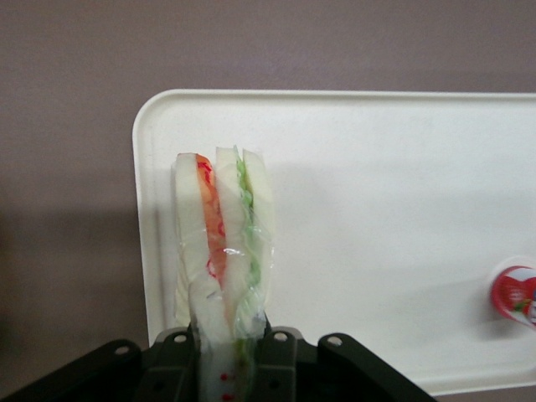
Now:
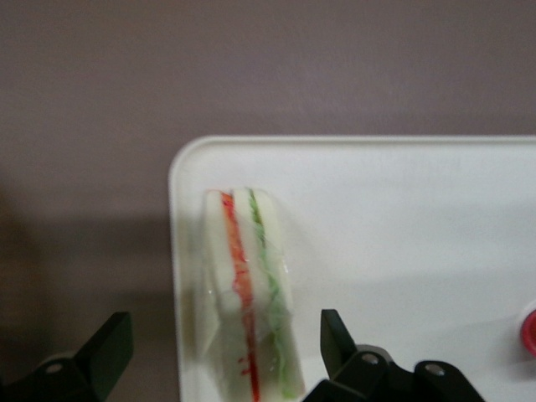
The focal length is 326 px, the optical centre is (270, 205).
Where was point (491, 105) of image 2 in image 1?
[464, 60]
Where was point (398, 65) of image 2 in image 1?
[369, 17]
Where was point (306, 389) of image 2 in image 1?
hidden
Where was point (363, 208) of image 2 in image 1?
[334, 167]
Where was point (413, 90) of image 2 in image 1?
[385, 44]
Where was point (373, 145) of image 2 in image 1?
[344, 101]
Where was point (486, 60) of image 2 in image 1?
[460, 13]
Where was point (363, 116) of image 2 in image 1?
[334, 71]
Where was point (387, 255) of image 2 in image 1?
[358, 215]
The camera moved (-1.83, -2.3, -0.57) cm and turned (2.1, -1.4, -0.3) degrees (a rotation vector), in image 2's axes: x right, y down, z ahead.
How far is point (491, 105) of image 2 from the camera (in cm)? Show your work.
In image 1: (464, 60)
Lens distortion: small
With the camera's turn undone = (464, 60) rotated by (-2.1, 1.4, 0.3) degrees = (473, 73)
Disparity in y = 73 − 105 = -32 px
Pixels from centre = 73 − 205 = -132 px
Depth = (focal length × move down − pixels from centre × move ahead) / disparity = (326 × (-2.3) − (-132) × (-0.57)) / (-32) = (-749.8 − 75.24) / (-32) = -825.04 / (-32) = 25.8 cm
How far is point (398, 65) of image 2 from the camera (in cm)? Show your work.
In image 1: (369, 17)
Lens distortion: small
With the camera's turn undone = (369, 17) rotated by (-2.1, 1.4, 0.3) degrees = (377, 32)
Disparity in y = 32 − 65 = -33 px
Pixels from centre = 32 − 205 = -173 px
Depth = (focal length × move down − pixels from centre × move ahead) / disparity = (326 × (-2.3) − (-173) × (-0.57)) / (-33) = (-749.8 − 98.61) / (-33) = -848.41 / (-33) = 25.7 cm
